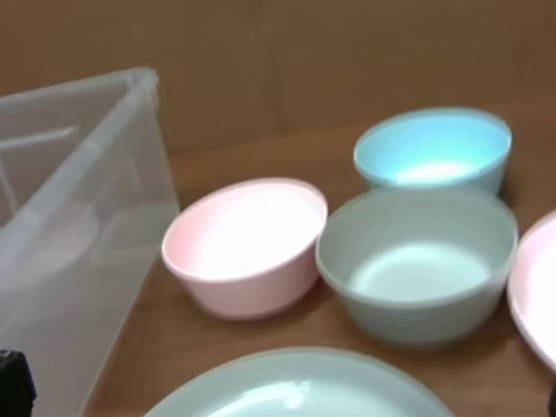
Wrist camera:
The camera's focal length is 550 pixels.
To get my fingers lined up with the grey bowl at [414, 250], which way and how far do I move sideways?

right by 0.090m

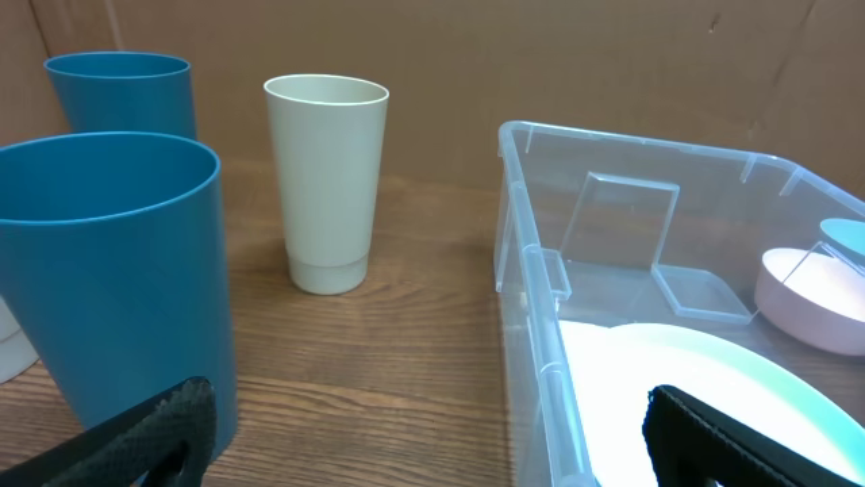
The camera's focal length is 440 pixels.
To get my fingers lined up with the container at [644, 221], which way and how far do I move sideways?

right by 0.212m

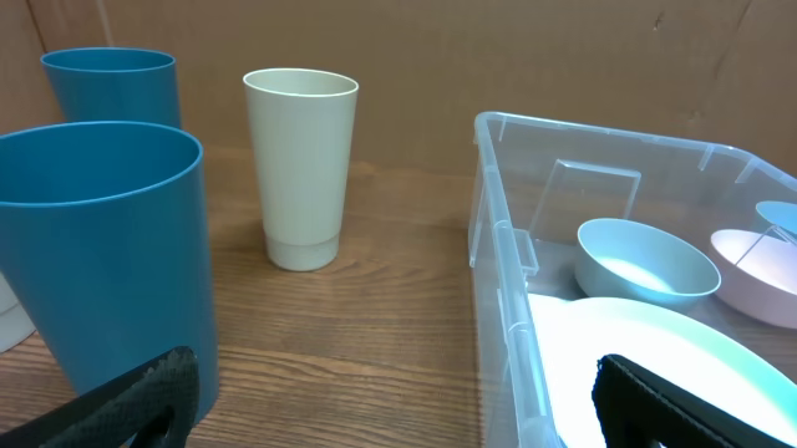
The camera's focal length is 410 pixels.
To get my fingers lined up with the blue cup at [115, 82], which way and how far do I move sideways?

left by 0.206m

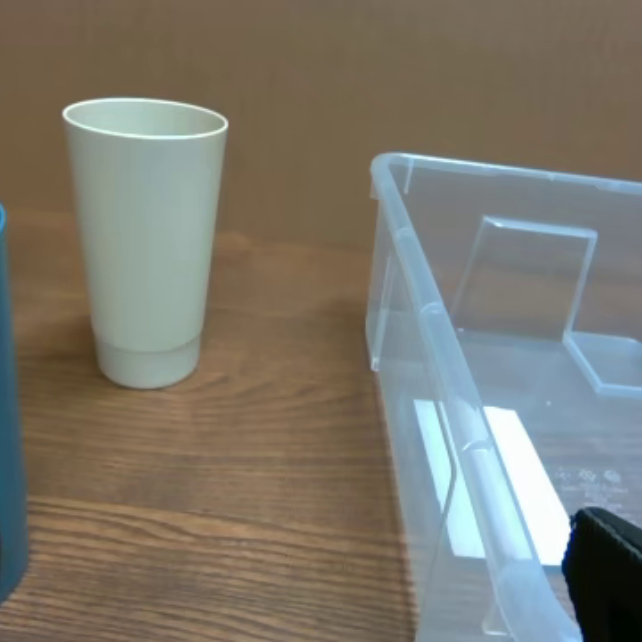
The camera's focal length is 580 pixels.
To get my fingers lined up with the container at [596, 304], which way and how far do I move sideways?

right by 0.241m

